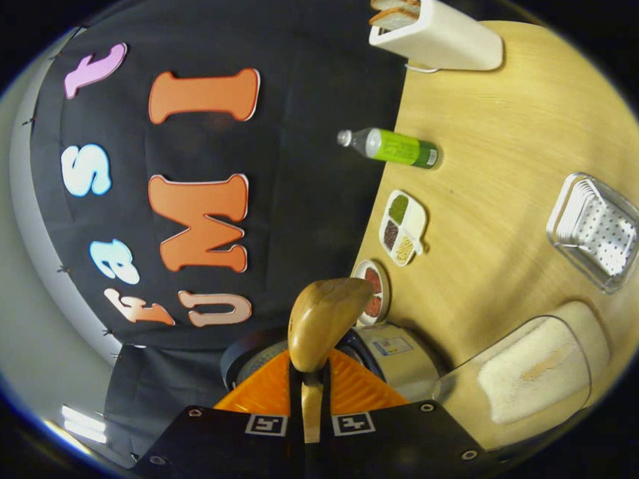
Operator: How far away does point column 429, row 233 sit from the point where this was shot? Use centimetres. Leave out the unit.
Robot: 46.9
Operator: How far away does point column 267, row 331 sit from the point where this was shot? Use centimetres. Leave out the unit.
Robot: 37.2
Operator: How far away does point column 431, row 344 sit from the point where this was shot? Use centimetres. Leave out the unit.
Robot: 42.1
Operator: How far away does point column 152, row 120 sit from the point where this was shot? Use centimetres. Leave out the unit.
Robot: 43.8
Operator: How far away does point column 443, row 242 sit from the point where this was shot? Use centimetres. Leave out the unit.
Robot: 42.4
